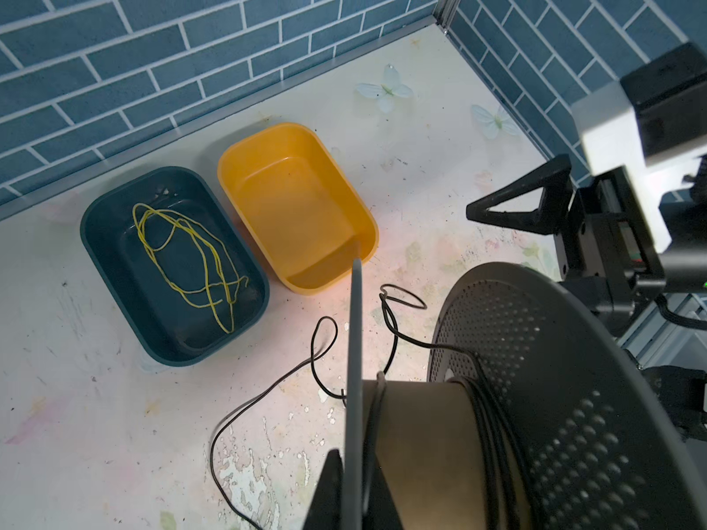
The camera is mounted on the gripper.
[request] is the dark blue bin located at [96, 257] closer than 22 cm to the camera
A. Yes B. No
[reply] B.
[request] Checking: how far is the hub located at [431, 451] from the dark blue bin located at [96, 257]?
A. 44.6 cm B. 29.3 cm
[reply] A.
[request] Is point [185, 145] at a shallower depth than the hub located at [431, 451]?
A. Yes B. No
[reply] B.
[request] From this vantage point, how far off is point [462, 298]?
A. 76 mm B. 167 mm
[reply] B.
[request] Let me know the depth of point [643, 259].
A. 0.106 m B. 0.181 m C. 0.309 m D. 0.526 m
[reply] B.
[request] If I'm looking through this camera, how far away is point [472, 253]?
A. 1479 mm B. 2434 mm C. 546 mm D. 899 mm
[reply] C.
